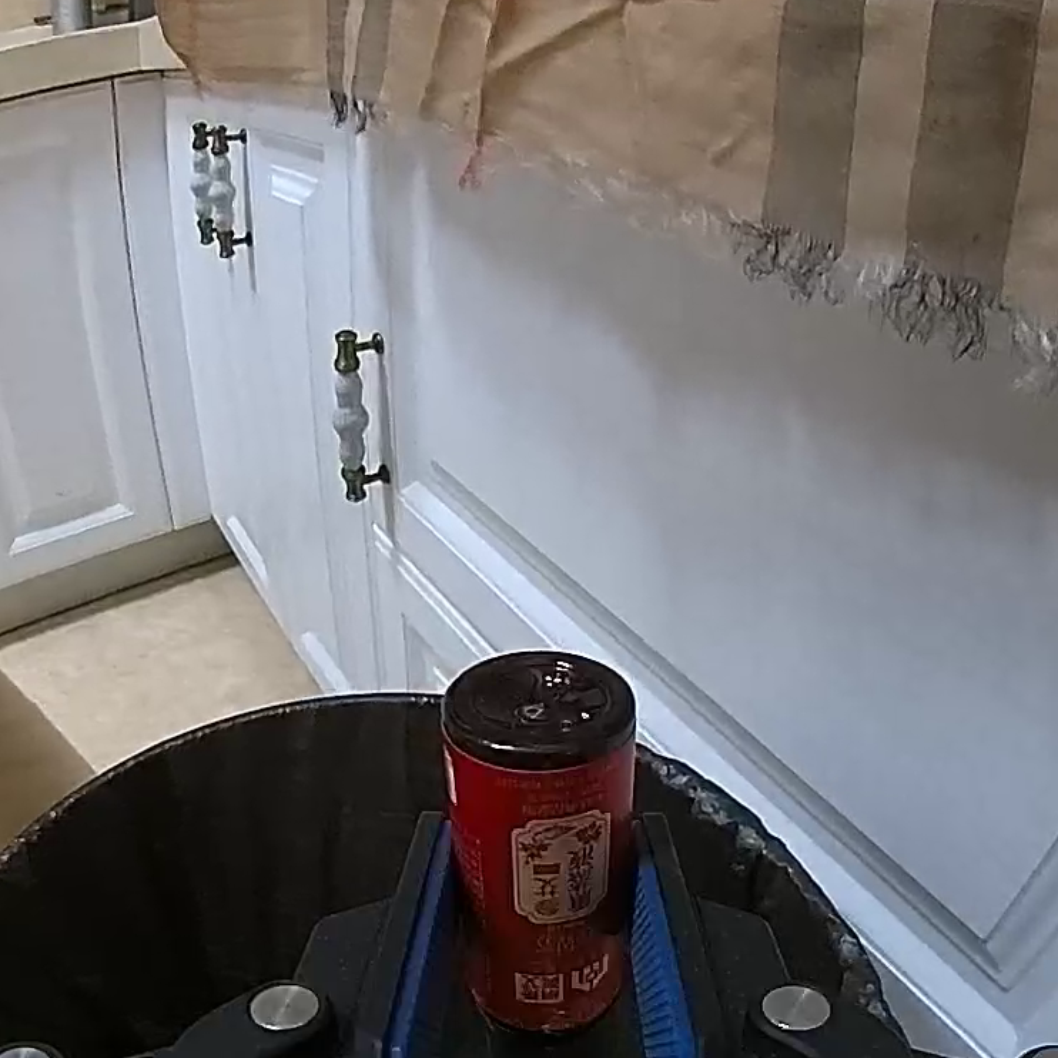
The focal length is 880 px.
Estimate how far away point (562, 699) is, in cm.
10.5
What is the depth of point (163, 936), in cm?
28.4
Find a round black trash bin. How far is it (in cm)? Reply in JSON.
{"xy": [181, 879], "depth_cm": 28.6}
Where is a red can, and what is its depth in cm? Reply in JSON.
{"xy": [538, 725], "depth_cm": 10.2}
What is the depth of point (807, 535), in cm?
28.6
